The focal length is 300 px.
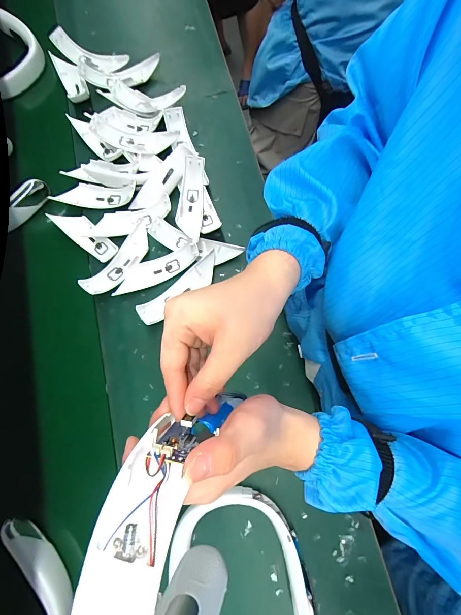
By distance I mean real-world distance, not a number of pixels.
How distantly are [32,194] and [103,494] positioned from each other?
0.634m

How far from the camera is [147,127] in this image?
0.679 meters

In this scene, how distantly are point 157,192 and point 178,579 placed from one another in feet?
1.995

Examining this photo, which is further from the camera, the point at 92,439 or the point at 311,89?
the point at 311,89

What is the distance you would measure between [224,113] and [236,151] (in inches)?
4.61

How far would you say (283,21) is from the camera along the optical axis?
0.680 metres

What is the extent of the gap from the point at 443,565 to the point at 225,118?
81.8cm

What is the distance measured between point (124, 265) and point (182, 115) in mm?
348

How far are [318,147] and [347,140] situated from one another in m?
0.027

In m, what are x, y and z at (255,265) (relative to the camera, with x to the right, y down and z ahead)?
(0.020, -0.034, 0.246)

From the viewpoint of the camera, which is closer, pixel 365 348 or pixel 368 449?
pixel 368 449

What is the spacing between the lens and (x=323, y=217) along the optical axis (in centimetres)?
26.5

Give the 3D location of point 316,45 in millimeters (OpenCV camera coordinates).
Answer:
(195, -591, 685)

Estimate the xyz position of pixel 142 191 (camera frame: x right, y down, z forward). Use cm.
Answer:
(-18.1, -24.0, 62.5)

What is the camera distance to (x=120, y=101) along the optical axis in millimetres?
669

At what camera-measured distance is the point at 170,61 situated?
29.03 inches

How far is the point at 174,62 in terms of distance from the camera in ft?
2.410

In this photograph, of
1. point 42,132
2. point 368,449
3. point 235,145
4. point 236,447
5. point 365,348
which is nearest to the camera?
point 236,447

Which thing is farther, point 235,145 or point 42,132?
point 42,132

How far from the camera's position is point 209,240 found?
1.982 ft

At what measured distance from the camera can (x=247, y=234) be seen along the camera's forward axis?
61.0 cm

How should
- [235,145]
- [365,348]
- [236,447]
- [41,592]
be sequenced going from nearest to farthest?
1. [236,447]
2. [365,348]
3. [41,592]
4. [235,145]

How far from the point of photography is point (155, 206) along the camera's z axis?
62.0 cm
